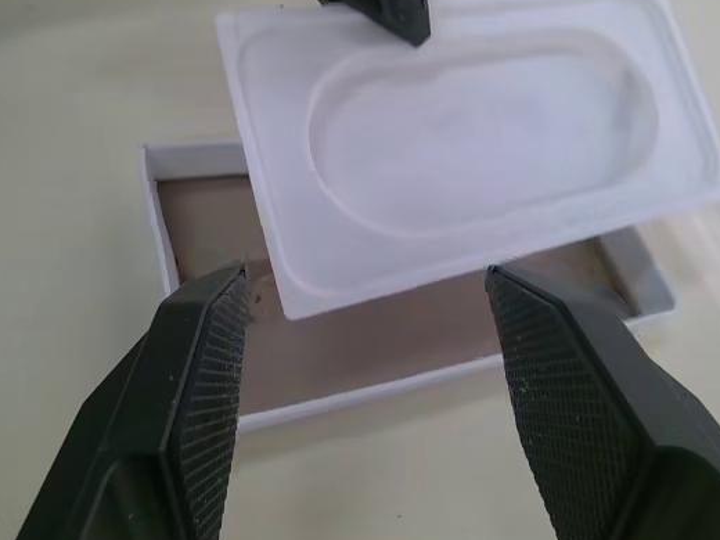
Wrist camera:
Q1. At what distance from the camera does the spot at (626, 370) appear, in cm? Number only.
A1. 6.6

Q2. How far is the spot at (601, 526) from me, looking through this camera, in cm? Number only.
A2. 6.6

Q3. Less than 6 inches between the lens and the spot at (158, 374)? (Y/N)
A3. Y

